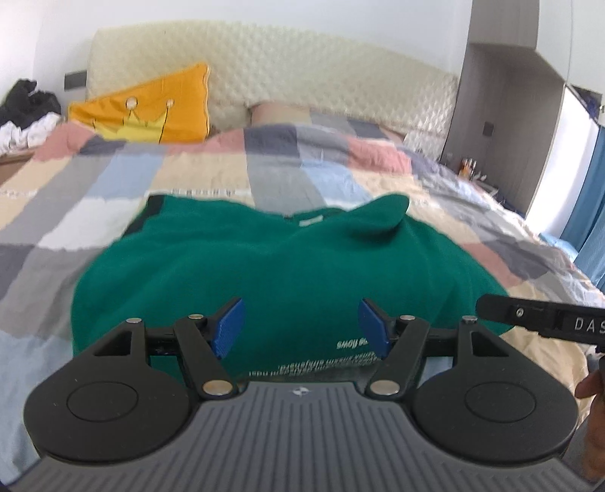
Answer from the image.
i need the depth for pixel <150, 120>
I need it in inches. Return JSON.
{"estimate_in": 34.5}

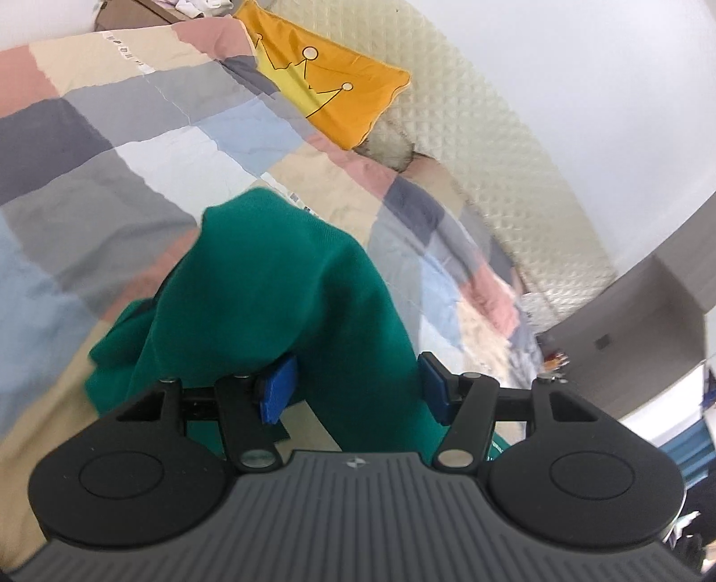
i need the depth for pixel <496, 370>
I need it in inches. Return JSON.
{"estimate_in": 33.7}

